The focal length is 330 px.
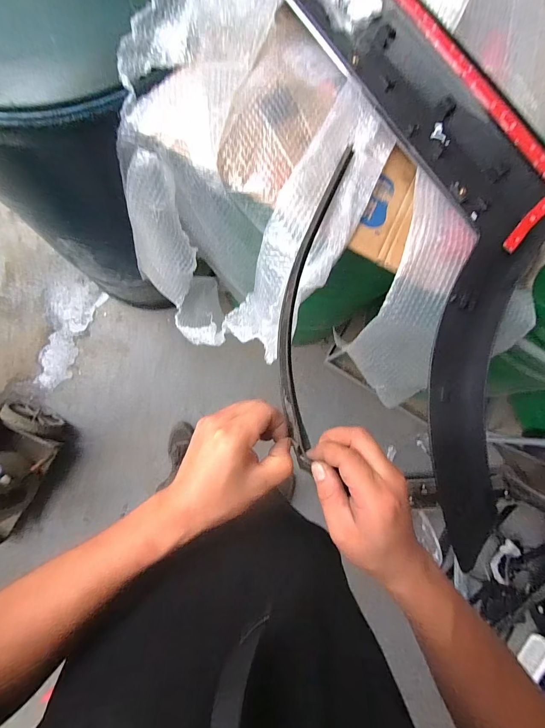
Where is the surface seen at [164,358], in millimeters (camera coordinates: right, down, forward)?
(-435, -21, 1310)

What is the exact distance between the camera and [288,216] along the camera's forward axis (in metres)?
0.496

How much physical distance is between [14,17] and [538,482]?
207.4 centimetres

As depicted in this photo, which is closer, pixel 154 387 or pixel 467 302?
pixel 467 302

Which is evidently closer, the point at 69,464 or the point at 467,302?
the point at 467,302

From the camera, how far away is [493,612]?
131.4 centimetres

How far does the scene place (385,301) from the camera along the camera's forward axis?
19.86 inches

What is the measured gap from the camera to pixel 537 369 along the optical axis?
72.7 centimetres

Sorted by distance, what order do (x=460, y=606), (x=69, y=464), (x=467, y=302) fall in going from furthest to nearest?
(x=69, y=464), (x=467, y=302), (x=460, y=606)

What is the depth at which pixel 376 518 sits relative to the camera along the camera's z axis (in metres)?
0.239

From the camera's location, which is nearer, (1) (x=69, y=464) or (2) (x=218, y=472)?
(2) (x=218, y=472)

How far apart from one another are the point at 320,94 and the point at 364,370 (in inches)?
19.11

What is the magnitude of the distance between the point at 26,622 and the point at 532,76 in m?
0.977

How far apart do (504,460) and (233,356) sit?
1.293 metres

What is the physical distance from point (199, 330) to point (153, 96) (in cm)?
40.4

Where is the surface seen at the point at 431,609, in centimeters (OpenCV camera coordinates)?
(12.5, 19.3, 25.6)

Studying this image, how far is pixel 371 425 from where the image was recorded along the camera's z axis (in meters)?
1.368

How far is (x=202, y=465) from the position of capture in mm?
251

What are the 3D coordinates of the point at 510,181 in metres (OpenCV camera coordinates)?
(0.355, -0.272, 0.486)

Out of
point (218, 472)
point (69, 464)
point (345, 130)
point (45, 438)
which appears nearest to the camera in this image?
point (218, 472)

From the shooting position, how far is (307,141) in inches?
20.22

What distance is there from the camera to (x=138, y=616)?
26.3 centimetres

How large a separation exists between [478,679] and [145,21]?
83.0 cm
